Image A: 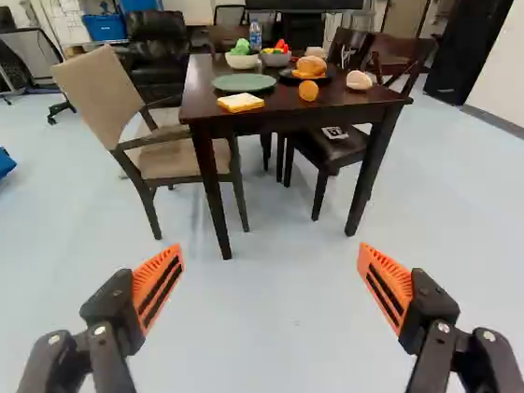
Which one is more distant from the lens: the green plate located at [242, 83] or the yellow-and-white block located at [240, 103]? The more distant is the green plate.
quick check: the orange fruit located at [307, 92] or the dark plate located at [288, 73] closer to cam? The orange fruit is nearer the lens.
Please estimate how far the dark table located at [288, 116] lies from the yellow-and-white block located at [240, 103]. Just about 156 mm.
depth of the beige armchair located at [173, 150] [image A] Approximately 1070 mm.
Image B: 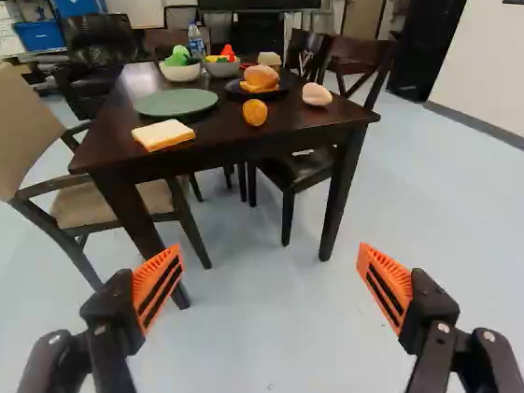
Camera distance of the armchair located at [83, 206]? It's roughly 806 mm from the lens.
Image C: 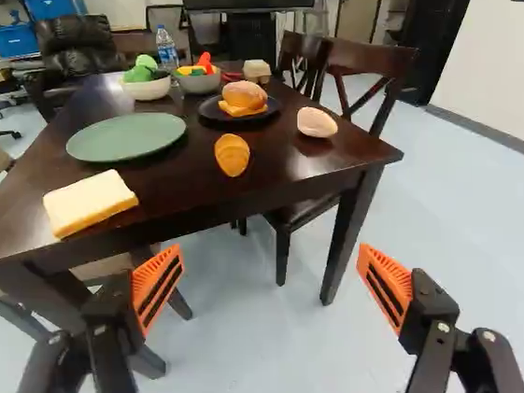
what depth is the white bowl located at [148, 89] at The white bowl located at [148, 89] sits about 726 mm away.
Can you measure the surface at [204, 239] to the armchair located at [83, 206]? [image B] Best guess: 553 mm.
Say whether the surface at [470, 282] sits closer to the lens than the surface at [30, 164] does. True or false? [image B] False
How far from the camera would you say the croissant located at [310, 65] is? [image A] It's 952 mm away.
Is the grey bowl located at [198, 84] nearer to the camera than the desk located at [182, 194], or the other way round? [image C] That's the desk.
